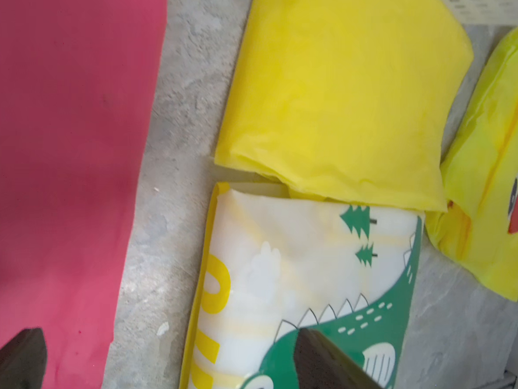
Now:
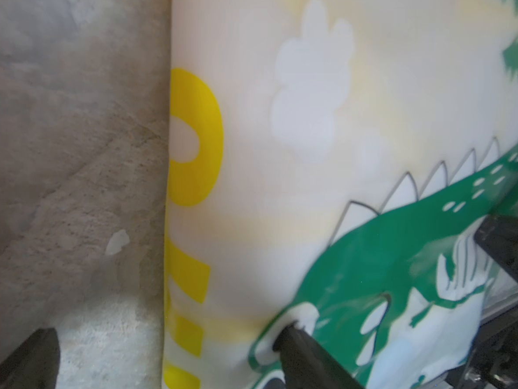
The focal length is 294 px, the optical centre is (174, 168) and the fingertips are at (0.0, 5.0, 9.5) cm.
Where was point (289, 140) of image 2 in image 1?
[253, 295]
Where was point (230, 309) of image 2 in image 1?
[228, 368]
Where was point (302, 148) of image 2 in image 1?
[258, 299]
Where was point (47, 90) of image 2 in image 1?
[150, 255]
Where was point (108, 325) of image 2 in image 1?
[148, 377]
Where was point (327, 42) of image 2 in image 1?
[270, 256]
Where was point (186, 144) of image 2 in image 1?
[213, 286]
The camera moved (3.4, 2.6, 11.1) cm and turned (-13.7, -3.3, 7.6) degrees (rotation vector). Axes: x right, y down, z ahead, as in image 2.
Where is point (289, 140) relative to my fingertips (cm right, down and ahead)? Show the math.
In image 1: (253, 295)
Lens distortion: small, but non-square pixels can throw off triangulation
Depth ≈ 7.8 cm
Right of the camera = (x - centre x) · depth / focal length = (289 - 174) · 7.8 / 294 = 3.1 cm
Down from the camera = (y - centre y) · depth / focal length = (140 - 168) · 7.8 / 294 = -0.7 cm
Offset = (right, down, depth) - fingertips = (3.1, -0.7, 7.8) - (0.0, 5.0, 9.5) = (3.1, -5.7, -1.7) cm
Would the fingertips close on that exact spot? no
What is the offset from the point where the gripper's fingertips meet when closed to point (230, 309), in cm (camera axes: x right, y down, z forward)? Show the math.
In image 1: (228, 368)
Lens distortion: small, but non-square pixels can throw off triangulation
Depth ≈ 8.7 cm
Right of the camera ≈ 1.7 cm
Down from the camera ≈ 3.9 cm
Offset = (right, down, depth) - fingertips = (1.7, 3.9, 8.7) - (0.0, 5.0, 9.5) = (1.7, -1.1, -0.8) cm
Would the fingertips close on that exact spot? maybe
